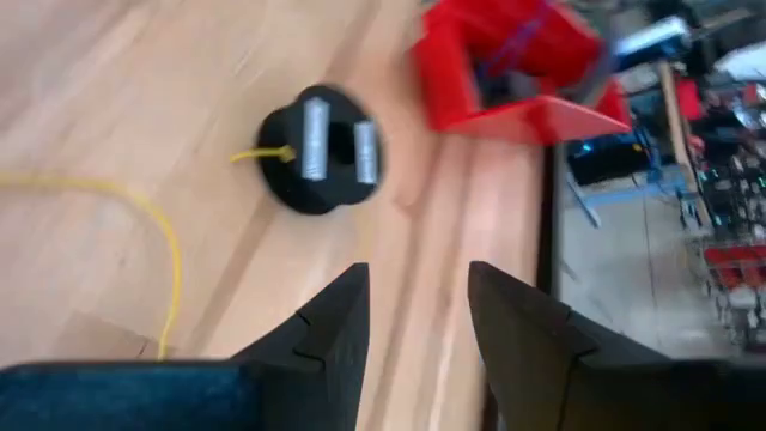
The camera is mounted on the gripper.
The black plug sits 20.0cm from the camera.
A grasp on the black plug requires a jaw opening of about 7.1cm.
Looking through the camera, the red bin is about 39.0cm away.
